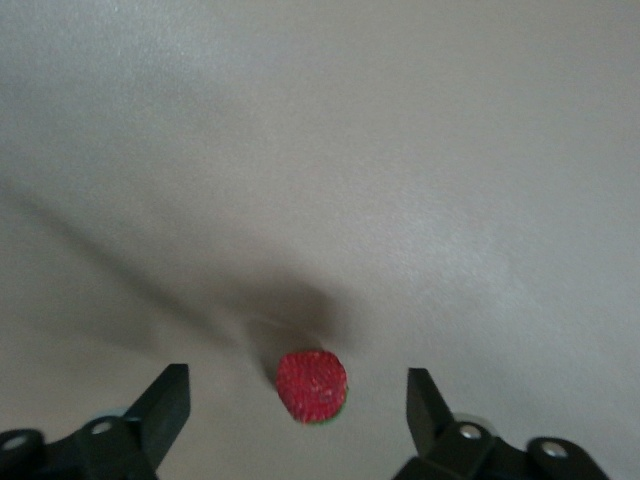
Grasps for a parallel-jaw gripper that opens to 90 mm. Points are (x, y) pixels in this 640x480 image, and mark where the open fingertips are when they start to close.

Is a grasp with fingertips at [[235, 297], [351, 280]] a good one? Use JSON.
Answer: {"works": false, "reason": "misses"}

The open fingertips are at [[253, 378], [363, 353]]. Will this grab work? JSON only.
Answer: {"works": true}

